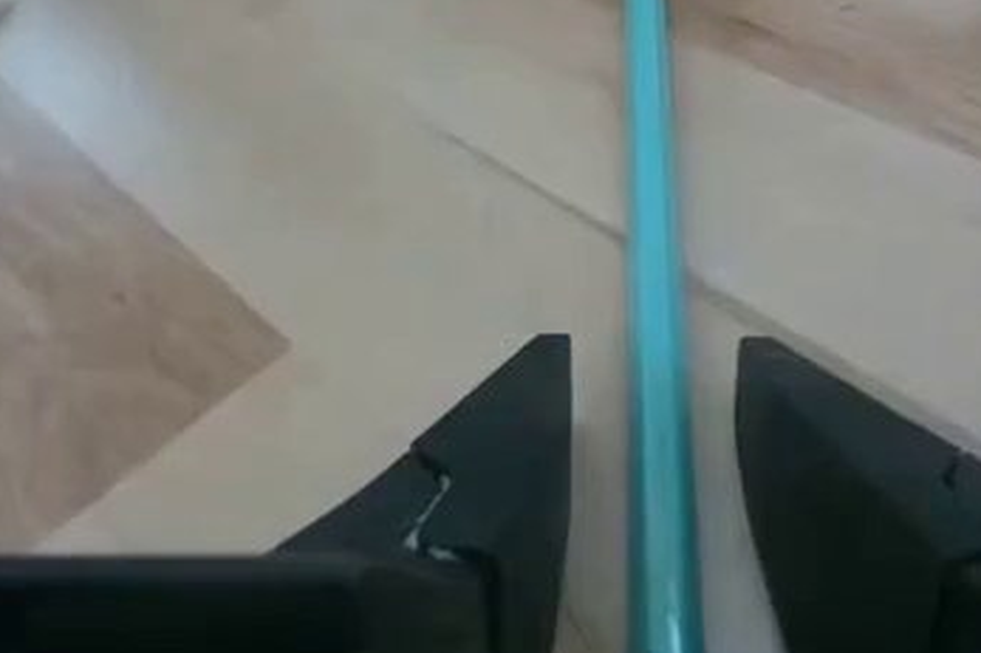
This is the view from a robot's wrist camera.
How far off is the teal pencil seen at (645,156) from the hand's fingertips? 2.8 centimetres.
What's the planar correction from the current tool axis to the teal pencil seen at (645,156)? Left by 0.1 centimetres, up by 2.1 centimetres.
